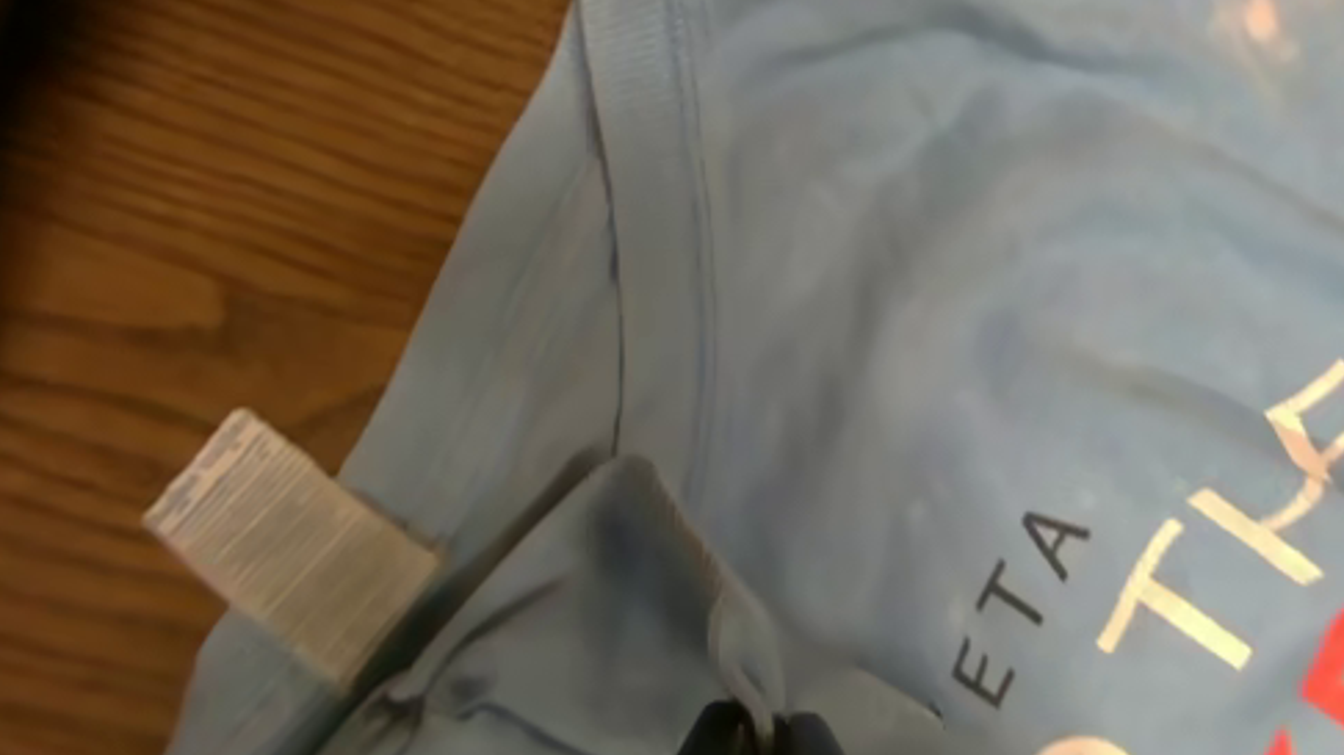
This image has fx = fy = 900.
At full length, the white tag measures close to 4.7 cm.
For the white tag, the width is 2.7 cm.
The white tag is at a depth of 16.0 cm.
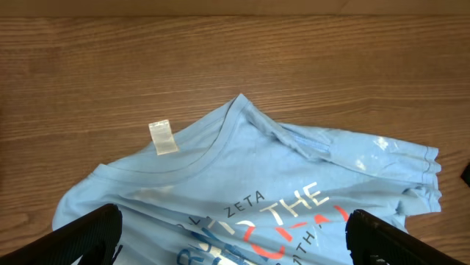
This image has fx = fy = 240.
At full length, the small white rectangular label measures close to 4.4 cm.
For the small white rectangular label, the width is 2.7 cm.
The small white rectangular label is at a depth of 32.0 cm.
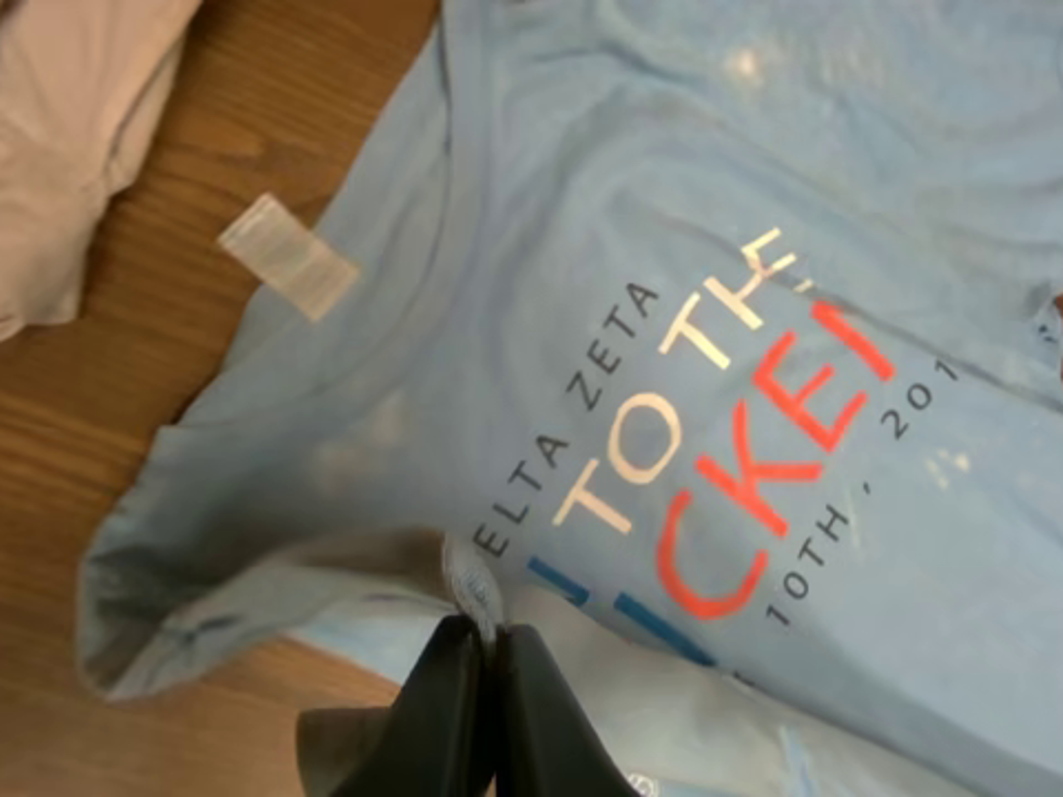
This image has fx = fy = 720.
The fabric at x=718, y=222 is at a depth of 31.3 cm.
